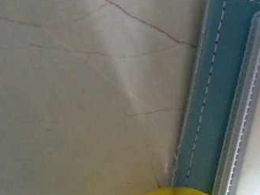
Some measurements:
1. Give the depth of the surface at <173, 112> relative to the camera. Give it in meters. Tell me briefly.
The z-distance from the camera to the surface at <173, 112> is 0.088 meters.
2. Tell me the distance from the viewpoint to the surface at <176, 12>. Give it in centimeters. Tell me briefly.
The surface at <176, 12> is at a depth of 7.9 centimeters.
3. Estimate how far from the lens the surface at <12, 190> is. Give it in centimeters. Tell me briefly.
Looking through the camera, the surface at <12, 190> is about 7.6 centimeters away.
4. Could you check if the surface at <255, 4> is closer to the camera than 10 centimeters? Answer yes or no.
Yes
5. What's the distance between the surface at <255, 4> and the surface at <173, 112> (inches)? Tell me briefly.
The Euclidean distance from the surface at <255, 4> to the surface at <173, 112> measures 1.5 inches.
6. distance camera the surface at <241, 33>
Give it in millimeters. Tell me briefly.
Measured from the camera, the surface at <241, 33> is 83 millimeters away.
